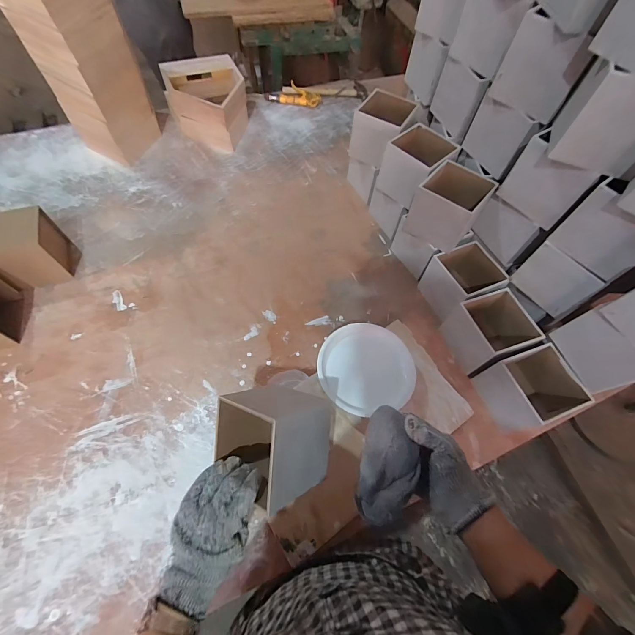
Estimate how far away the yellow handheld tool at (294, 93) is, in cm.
103.5
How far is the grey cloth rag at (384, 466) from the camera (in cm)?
37.9
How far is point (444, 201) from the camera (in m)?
0.576
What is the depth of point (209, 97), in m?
0.837
